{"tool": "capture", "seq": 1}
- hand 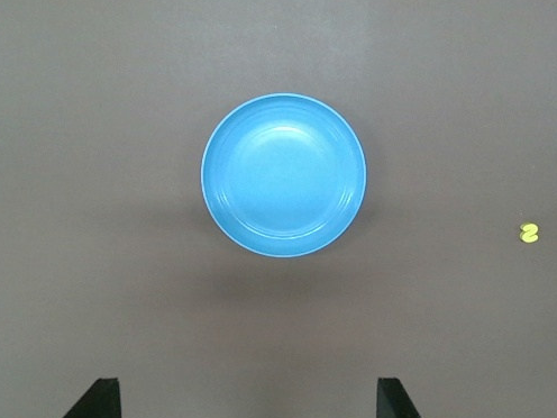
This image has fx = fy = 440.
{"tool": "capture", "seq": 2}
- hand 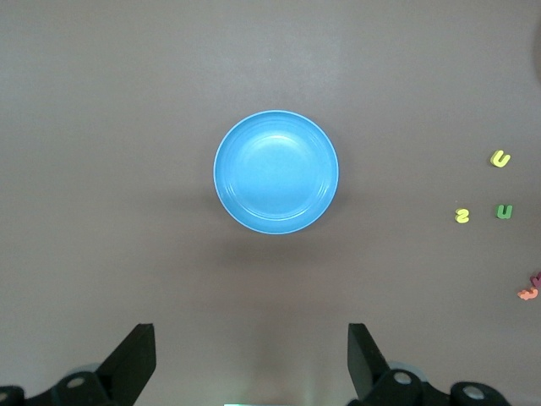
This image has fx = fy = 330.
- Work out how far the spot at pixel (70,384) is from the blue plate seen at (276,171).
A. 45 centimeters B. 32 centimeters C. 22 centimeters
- A
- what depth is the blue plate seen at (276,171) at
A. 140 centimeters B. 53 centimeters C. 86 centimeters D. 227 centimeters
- B
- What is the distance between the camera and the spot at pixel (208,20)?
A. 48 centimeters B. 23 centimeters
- A
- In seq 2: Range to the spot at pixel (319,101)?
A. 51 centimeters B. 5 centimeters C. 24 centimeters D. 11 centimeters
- A
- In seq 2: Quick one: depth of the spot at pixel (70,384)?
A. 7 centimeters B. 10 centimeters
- B
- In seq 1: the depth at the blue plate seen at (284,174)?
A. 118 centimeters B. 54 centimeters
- B
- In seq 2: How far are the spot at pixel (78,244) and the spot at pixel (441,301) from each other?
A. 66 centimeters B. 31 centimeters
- A
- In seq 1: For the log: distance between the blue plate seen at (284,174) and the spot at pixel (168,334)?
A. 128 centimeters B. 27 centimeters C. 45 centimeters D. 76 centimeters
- B
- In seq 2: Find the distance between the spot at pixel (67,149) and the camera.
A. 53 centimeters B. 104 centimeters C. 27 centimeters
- A
